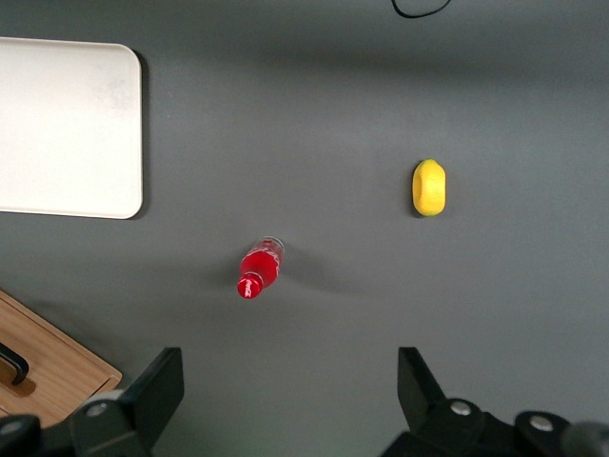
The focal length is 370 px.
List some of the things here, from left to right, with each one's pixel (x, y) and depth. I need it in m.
wooden box: [63, 374]; 0.574 m
white tray: [70, 139]; 0.588 m
red bottle: [260, 268]; 0.464 m
yellow block: [428, 186]; 0.543 m

